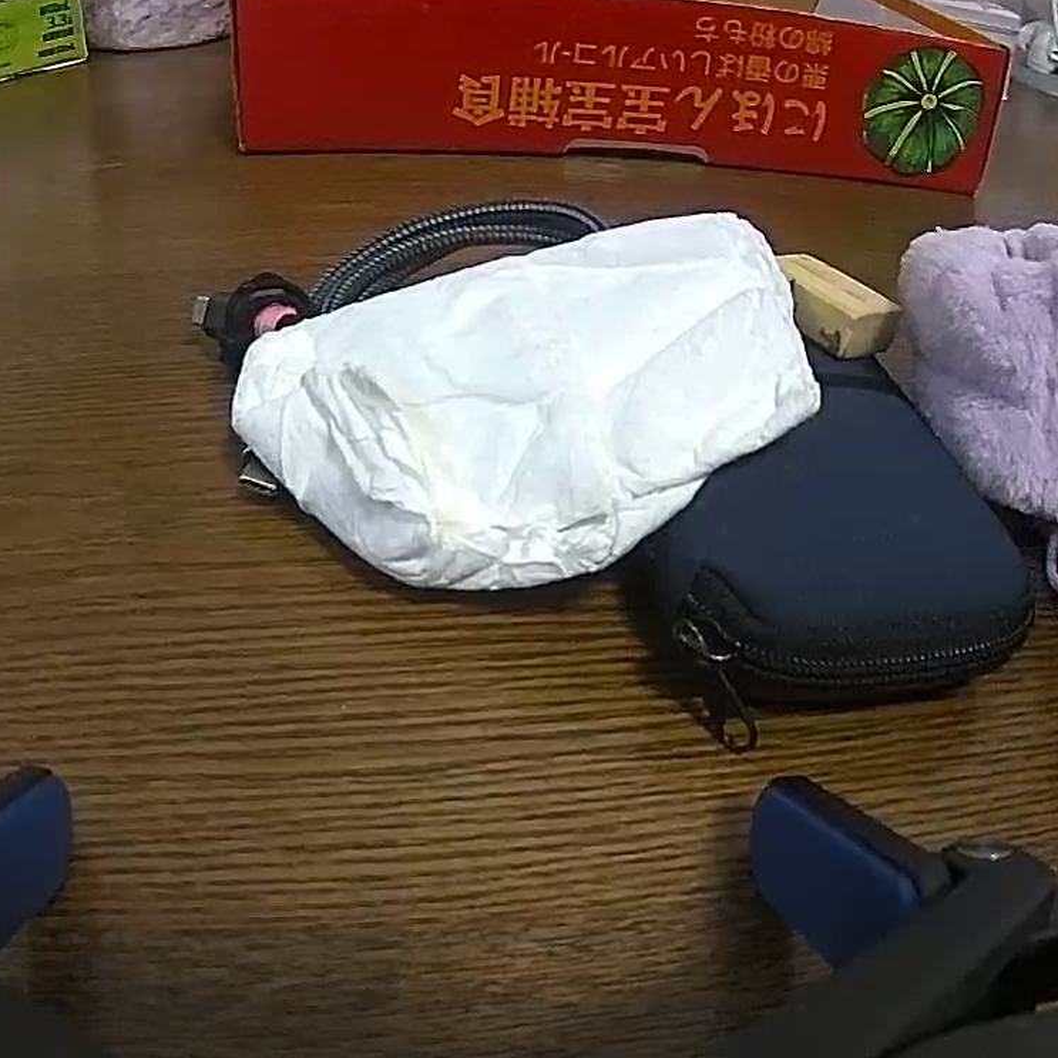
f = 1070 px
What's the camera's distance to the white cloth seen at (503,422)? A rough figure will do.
0.20m

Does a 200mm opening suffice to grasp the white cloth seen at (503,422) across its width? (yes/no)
yes

